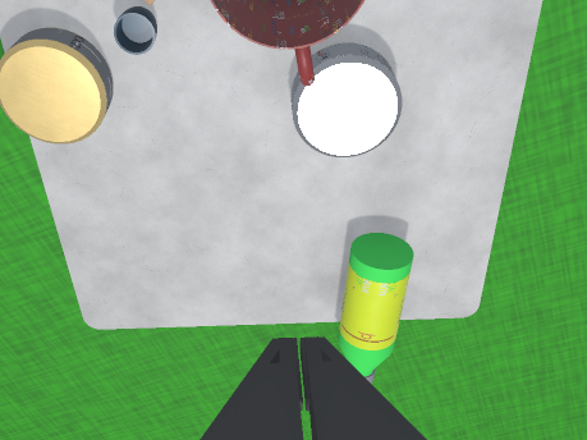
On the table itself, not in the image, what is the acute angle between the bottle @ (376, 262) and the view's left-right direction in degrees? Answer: about 87 degrees
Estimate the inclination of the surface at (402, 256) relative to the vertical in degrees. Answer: about 0 degrees
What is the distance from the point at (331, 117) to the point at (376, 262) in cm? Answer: about 14 cm
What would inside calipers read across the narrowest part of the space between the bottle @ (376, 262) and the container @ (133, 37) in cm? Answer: about 25 cm
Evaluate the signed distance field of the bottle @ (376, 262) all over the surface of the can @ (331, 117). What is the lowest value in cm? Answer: about 10 cm
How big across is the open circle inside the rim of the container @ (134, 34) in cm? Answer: about 3 cm
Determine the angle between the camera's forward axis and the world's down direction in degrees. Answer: about 34 degrees
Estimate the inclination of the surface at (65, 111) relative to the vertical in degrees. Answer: about 90 degrees
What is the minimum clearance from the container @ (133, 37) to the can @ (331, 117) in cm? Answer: about 11 cm
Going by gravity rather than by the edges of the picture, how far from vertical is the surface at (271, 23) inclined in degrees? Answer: about 0 degrees
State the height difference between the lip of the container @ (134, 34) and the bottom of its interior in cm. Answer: about 2 cm
